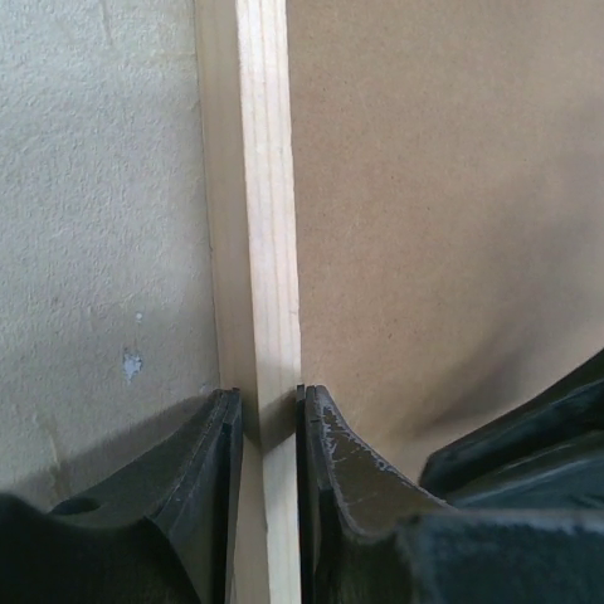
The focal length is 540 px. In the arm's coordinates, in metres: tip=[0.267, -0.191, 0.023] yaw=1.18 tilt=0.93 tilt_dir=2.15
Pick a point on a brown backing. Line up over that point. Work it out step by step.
Brown backing: pixel (493, 113)
Going straight down, the gripper lands at: (271, 398)
Error right in the image ≈ 0.108 m
Error up in the image ≈ 0.093 m
Image right, in the arm's axes = (cos(yaw), sin(yaw)) = (cos(1.18), sin(1.18)) = (0.381, 0.925)
Image up, in the arm's axes = (-sin(yaw), cos(yaw)) = (-0.925, 0.381)
Move = error right × image right + error up × image up = 0.108 × (0.381, 0.925) + 0.093 × (-0.925, 0.381) = (-0.045, 0.135) m
New position = tip + move = (0.267, -0.191) + (-0.045, 0.135) = (0.222, -0.056) m
Distance to move = √((-0.045)² + 0.135²) = 0.142 m
Lined up already (within 0.02 m)? 0.142 ≥ 0.02, so no
